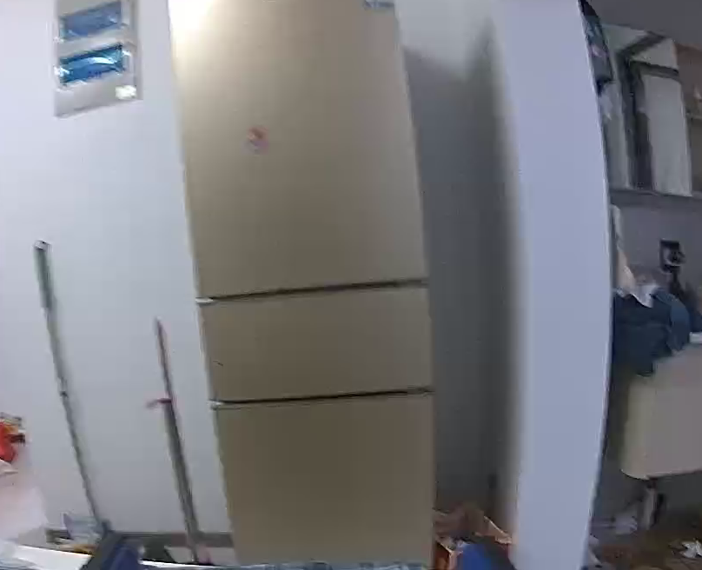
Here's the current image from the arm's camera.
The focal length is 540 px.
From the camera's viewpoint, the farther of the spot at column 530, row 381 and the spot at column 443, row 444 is the spot at column 443, row 444.
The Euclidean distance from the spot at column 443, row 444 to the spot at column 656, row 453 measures 72 cm.
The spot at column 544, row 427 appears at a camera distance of 130 cm.
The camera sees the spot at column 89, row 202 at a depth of 168 cm.
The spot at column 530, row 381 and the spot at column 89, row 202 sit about 150 cm from each other.
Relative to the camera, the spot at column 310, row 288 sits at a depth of 120 cm.
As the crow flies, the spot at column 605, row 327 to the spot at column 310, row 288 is 76 cm.
